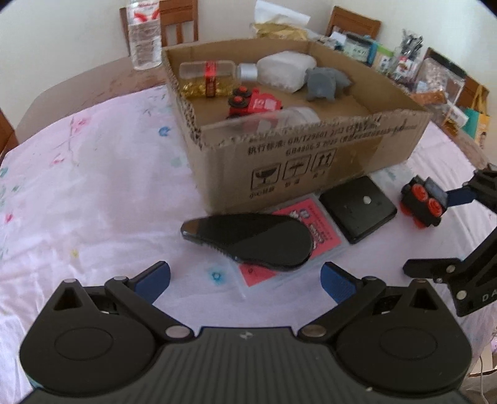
Query: Can you tell how far the flat black square box is from the camera?
Result: The camera is separated from the flat black square box by 7.2 in.
Query: Could you estimate how far the cardboard box seen at (x=310, y=155) is from the camera?
Result: Measured from the camera, the cardboard box seen at (x=310, y=155) is 5.8 in away.
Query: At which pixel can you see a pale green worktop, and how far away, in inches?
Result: I don't see the pale green worktop anywhere in the frame.
Query: Where in the image can you see a pink floral cloth?
Result: (x=93, y=186)
